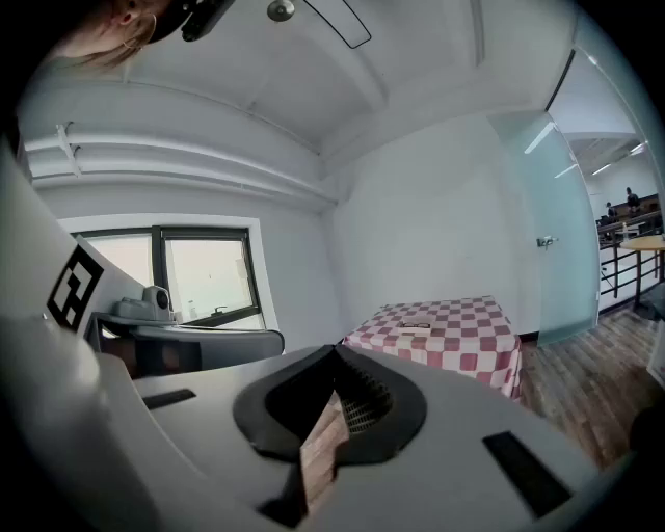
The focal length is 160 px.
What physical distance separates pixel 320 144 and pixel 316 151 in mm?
130

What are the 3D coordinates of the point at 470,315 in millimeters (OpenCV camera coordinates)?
(710, 254, 653)

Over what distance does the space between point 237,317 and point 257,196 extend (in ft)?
4.080

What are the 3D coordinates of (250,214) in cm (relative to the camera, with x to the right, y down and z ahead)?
(-82.7, -51.6, 139.2)

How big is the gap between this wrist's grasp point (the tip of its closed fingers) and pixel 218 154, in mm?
1362

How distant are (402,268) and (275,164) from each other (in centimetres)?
164.7

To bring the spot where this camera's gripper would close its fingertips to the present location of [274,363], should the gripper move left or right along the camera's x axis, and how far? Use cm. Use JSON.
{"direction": "left", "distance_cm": 2.4}

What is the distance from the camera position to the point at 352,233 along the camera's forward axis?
78.20 inches

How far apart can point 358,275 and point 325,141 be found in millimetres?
2210

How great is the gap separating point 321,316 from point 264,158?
1.796m

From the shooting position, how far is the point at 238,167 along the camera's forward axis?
100.2 cm

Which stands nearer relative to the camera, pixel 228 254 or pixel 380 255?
pixel 228 254

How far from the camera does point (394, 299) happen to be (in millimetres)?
1757

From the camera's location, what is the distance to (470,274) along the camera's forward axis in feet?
4.132

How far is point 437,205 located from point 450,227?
25.5cm

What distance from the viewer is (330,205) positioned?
6.763 ft

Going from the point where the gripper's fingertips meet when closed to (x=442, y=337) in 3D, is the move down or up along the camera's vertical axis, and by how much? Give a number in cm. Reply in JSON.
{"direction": "down", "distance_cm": 25.1}

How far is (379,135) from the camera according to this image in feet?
5.303

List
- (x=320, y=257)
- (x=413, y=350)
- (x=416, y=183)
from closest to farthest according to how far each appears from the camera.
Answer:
(x=413, y=350), (x=416, y=183), (x=320, y=257)

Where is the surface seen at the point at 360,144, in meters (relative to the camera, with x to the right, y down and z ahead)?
(0.340, -1.658, 1.799)

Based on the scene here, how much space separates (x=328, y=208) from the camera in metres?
2.152

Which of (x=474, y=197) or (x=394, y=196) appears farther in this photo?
(x=394, y=196)

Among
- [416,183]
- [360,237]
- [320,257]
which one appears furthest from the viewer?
[320,257]

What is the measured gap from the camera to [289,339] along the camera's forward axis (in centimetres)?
148.2

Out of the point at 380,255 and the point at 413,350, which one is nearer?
the point at 413,350

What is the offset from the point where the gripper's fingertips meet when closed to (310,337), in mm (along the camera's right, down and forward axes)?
(-278, 756, 1595)

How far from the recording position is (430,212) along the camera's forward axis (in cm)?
142.0
